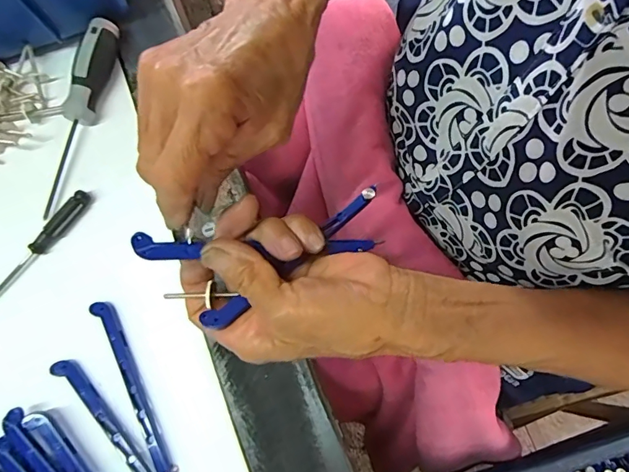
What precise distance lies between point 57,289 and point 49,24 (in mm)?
191

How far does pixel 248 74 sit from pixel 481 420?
0.31 meters

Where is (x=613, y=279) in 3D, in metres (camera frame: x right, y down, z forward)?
(0.173, 0.025, 0.242)

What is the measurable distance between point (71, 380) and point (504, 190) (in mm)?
290

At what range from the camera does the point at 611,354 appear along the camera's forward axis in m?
0.22

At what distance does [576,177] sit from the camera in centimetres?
21.1

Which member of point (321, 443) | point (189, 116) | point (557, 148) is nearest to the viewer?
point (189, 116)

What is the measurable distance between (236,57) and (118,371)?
209mm

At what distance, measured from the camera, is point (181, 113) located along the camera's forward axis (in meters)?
0.18

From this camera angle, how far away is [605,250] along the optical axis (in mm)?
223

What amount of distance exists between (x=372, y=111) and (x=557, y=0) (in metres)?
0.17

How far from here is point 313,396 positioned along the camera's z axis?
0.26m

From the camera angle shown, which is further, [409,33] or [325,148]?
[325,148]

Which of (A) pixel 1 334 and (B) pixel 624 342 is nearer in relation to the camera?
(B) pixel 624 342

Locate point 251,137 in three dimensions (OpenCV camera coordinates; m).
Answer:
(-0.029, -0.046, 0.209)

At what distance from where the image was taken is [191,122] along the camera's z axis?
0.18 m

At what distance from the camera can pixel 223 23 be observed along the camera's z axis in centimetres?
20.2

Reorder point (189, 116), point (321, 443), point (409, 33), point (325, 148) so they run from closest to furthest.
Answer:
point (189, 116) → point (321, 443) → point (409, 33) → point (325, 148)

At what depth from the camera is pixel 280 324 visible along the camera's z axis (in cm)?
20.0

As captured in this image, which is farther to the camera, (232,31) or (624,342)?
(624,342)

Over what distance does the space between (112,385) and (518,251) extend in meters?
0.27

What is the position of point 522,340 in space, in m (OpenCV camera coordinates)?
(0.104, 0.052, 0.213)

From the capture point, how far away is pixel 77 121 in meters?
0.33
